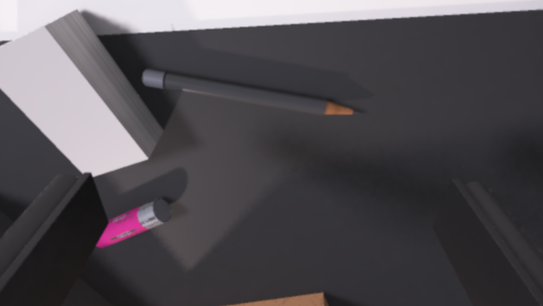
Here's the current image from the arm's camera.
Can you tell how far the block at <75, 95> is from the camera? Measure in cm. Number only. 13.0
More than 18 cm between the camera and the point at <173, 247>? yes
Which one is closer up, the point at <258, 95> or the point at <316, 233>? point at <258, 95>
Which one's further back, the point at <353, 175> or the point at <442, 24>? point at <353, 175>
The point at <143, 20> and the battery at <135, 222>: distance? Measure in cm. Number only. 11.0
